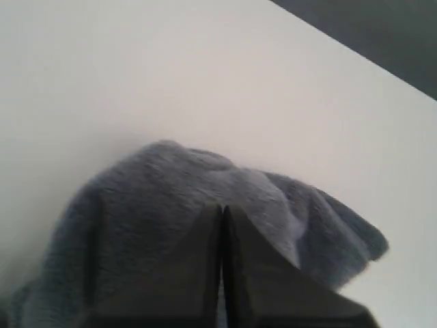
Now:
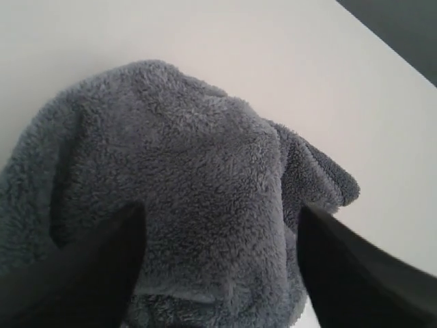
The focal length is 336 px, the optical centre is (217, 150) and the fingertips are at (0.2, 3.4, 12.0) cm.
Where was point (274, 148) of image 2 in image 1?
[283, 215]
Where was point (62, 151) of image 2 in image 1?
[89, 241]
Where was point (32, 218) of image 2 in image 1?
[67, 308]
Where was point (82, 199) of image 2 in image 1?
[108, 285]
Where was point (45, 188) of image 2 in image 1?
[78, 278]
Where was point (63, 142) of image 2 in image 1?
[88, 233]
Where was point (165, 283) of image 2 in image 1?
out of view
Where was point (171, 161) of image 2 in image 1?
[186, 240]
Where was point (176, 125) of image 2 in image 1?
[186, 203]
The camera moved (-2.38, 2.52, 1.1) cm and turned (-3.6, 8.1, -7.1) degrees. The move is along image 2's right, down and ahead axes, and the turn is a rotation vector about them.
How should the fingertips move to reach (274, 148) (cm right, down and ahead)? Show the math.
Same point in image 1: (283, 215)
Lens distortion: small
Corrected for the turn = (283, 215) rotated by (3.6, -8.1, 7.1) degrees = (227, 197)
Parallax in y = 197 - 148 = 49 px
Pixels from centre = 197 - 150 = 47 px
Depth = (focal length · move down - pixels from centre · move ahead) / parallax = (336 · 2.52 - 47 · 1.1) / 49 = (846.72 - 51.7) / 49 = 795.02 / 49 = 16.2 cm
Right of the camera = (x - centre x) · depth / focal length = (274 - 217) · 16.2 / 336 = 2.7 cm
Down from the camera = (y - centre y) · depth / focal length = (148 - 150) · 16.2 / 336 = -0.1 cm
Offset = (right, down, depth) - fingertips = (2.7, -0.1, 16.2) - (0.2, 3.4, 12.0) = (2.5, -3.5, 4.2) cm
Between the fingers? no
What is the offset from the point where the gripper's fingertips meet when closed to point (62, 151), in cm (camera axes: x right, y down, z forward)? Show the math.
Same point in image 1: (89, 241)
Lens distortion: small
Corrected for the turn = (89, 241) rotated by (3.6, -8.1, 7.1) degrees = (24, 204)
Parallax in y = 204 - 151 = 53 px
Pixels from centre = 204 - 150 = 54 px
Depth = (focal length · move down - pixels from centre · move ahead) / parallax = (336 · 2.52 - 54 · 1.1) / 53 = (846.72 - 59.4) / 53 = 787.32 / 53 = 14.9 cm
Right of the camera = (x - centre x) · depth / focal length = (62 - 217) · 14.9 / 336 = -6.9 cm
Down from the camera = (y - centre y) · depth / focal length = (151 - 150) · 14.9 / 336 = 0.0 cm
Offset = (right, down, depth) - fingertips = (-6.9, 0.0, 14.9) - (0.2, 3.4, 12.0) = (-7.1, -3.4, 2.9) cm
Between the fingers? no
